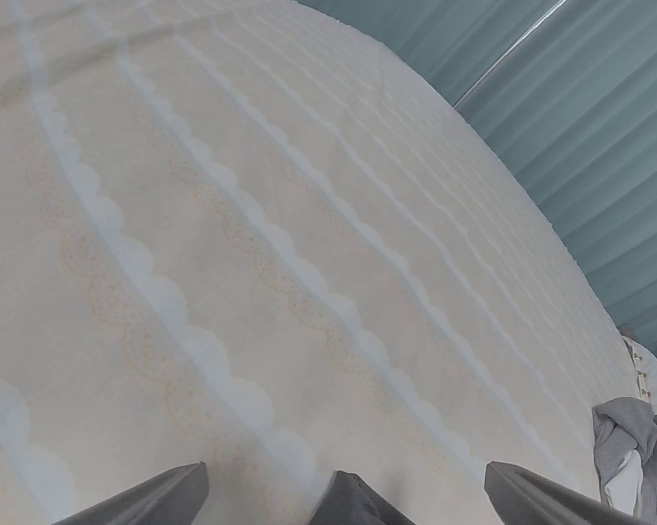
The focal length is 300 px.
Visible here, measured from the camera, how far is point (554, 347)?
0.339 metres

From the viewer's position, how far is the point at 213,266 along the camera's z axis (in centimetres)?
14.7

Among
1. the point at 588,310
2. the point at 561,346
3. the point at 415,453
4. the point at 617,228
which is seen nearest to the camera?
the point at 415,453

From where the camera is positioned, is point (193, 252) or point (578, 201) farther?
point (578, 201)

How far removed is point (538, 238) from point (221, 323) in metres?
0.758

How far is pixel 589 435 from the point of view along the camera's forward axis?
278 mm

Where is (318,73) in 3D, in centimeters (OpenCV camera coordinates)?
(-1.5, -26.6, 40.4)

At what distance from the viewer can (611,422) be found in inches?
11.46

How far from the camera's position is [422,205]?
1.046ft

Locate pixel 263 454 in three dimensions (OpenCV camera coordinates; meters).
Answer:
(-0.028, 0.077, 0.106)

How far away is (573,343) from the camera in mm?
405

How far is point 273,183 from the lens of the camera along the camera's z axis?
209mm

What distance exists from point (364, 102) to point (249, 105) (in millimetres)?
232

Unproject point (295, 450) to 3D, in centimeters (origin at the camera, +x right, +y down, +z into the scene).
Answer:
(-1.5, 7.9, 11.3)

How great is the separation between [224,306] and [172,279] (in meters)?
0.027

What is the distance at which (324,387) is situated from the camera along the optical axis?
0.139 meters

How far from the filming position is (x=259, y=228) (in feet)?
0.585

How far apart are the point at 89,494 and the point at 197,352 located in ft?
0.226

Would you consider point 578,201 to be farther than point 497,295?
Yes

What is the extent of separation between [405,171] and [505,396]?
0.866 ft

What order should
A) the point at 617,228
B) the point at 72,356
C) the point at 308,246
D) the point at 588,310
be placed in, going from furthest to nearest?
the point at 617,228, the point at 588,310, the point at 308,246, the point at 72,356

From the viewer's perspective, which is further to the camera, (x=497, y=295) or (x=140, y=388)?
(x=497, y=295)

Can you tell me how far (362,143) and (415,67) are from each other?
1.370 m
